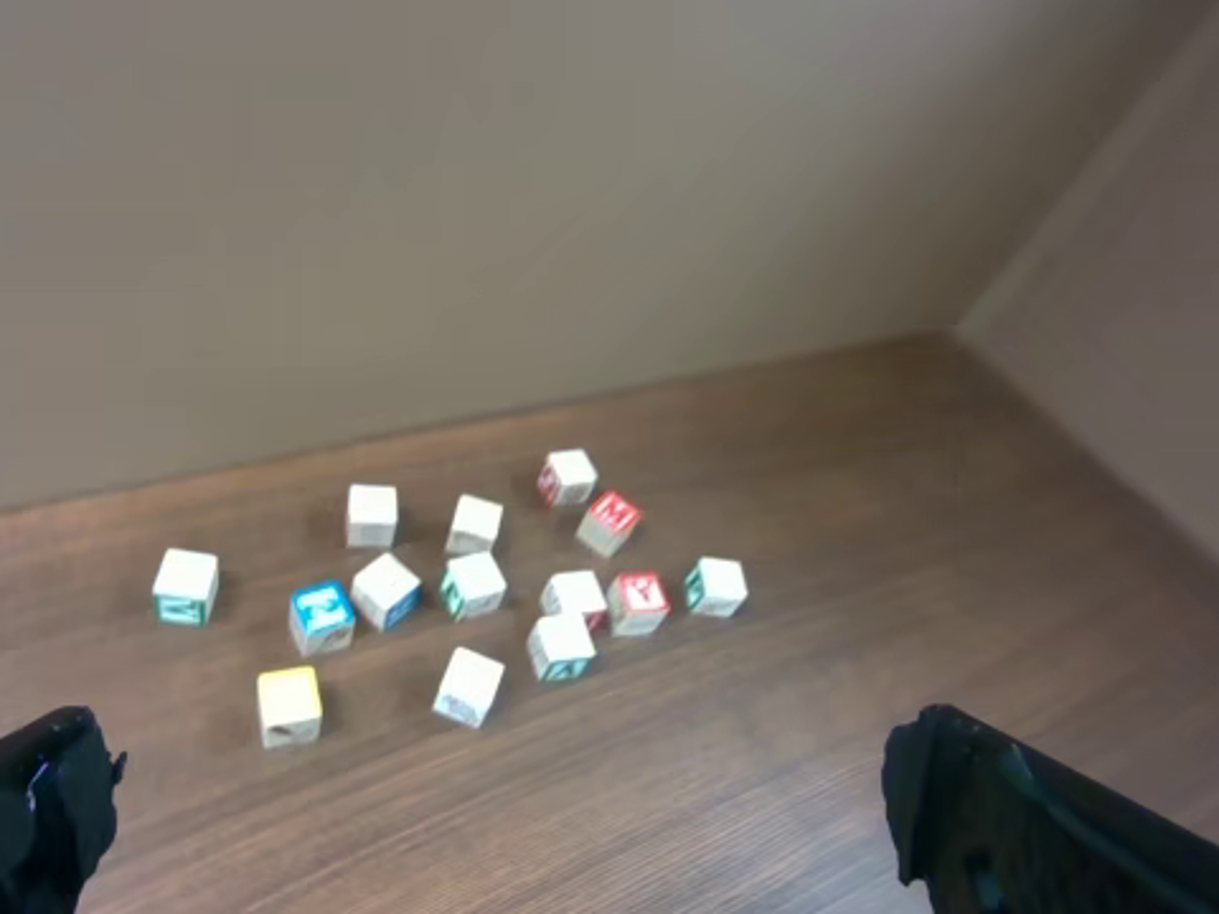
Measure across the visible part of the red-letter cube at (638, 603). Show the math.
Actual span: about 4.3 cm
Edge pixels: (634, 571), (642, 634)
Span in pixels = sqrt((642 - 634)^2 + (634 - 571)^2) = 64 px
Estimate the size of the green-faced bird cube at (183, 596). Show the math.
Actual span: about 4.1 cm
Edge pixels: (179, 622), (191, 552)
Span in pixels = sqrt((191 - 179)^2 + (622 - 552)^2) = 71 px
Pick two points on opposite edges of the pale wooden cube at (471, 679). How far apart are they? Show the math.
Actual span: about 3.9 cm
Edge pixels: (456, 718), (481, 655)
Span in pixels = sqrt((481 - 456)^2 + (718 - 655)^2) = 68 px
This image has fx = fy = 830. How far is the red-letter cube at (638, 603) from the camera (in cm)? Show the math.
Depth = focal length * actual span / span in pixels = 830 * 4.3 / 64 = 55.8 cm
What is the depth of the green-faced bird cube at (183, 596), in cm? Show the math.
Depth = focal length * actual span / span in pixels = 830 * 4.1 / 71 = 47.9 cm
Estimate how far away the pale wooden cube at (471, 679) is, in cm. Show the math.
Depth = focal length * actual span / span in pixels = 830 * 3.9 / 68 = 47.6 cm
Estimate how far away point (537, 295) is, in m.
0.591
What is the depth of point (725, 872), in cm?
46.2
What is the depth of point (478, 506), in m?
0.564
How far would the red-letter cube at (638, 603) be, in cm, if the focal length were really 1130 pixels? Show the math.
Depth = focal length * actual span / span in pixels = 1130 * 4.3 / 64 = 75.9 cm
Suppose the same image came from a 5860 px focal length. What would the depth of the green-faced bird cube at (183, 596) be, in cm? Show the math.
Depth = focal length * actual span / span in pixels = 5860 * 4.1 / 71 = 338.4 cm
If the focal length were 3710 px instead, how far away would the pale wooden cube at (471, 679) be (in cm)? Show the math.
Depth = focal length * actual span / span in pixels = 3710 * 3.9 / 68 = 212.8 cm
